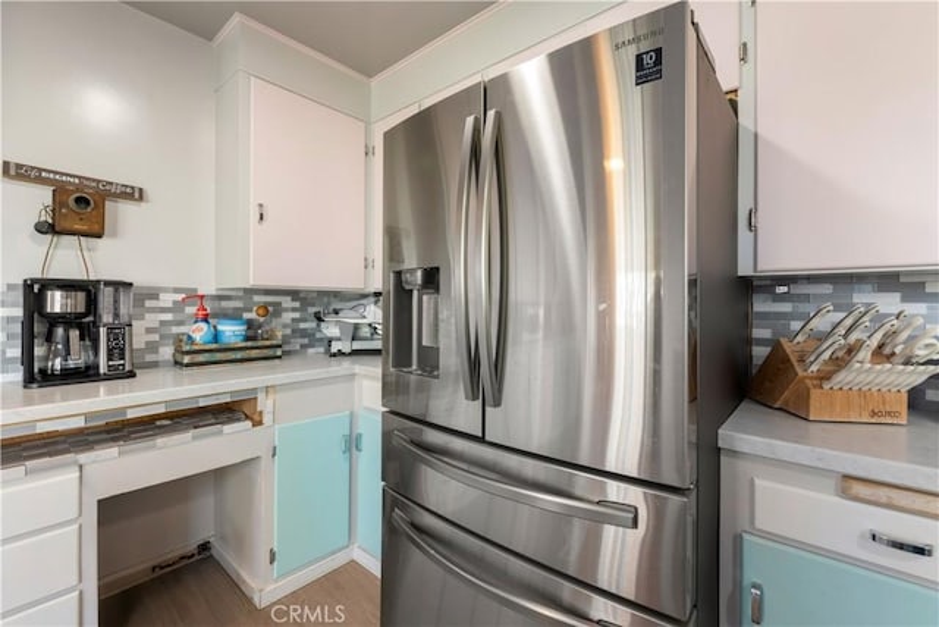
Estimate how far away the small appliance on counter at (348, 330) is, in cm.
216.8
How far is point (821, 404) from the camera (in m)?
0.992
